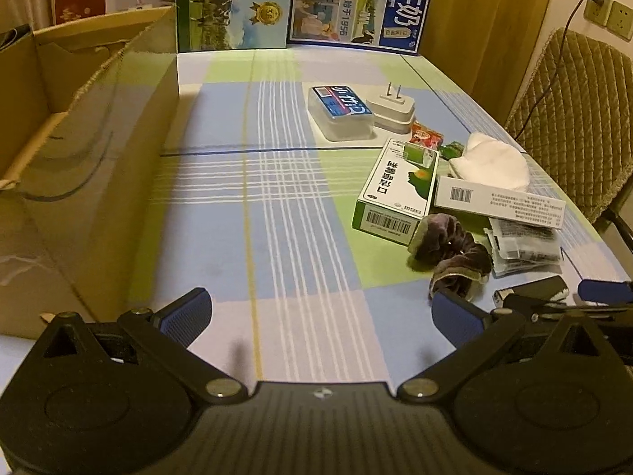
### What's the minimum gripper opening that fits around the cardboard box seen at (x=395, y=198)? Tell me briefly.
To grasp the cardboard box seen at (x=395, y=198), the gripper must open about 56mm.

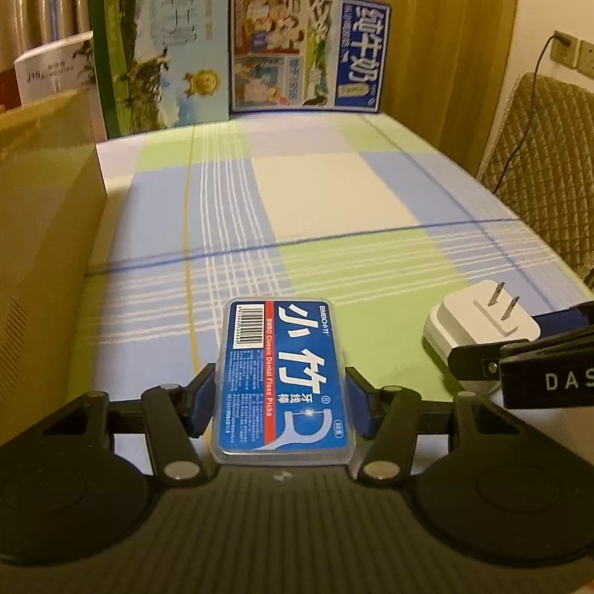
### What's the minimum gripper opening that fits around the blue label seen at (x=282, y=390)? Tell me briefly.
To grasp the blue label seen at (x=282, y=390), the gripper must open about 43mm.

